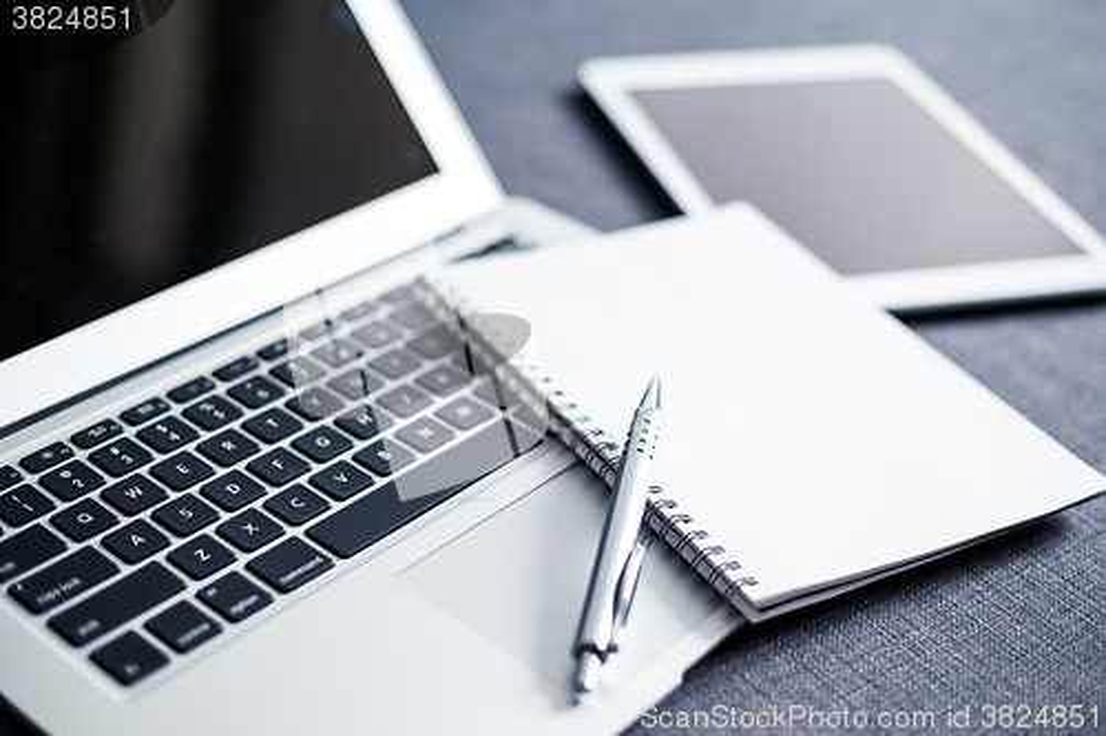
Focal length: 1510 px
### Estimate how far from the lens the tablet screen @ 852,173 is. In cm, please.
76.2 centimeters

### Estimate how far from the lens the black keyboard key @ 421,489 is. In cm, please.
53.8 centimeters

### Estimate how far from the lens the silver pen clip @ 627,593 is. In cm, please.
49.4 centimeters

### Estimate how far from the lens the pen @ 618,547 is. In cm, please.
49.9 centimeters

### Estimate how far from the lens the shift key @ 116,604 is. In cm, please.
48.1 centimeters

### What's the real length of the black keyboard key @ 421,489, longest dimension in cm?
8.4 centimeters

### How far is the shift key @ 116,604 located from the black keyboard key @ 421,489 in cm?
11.3 centimeters

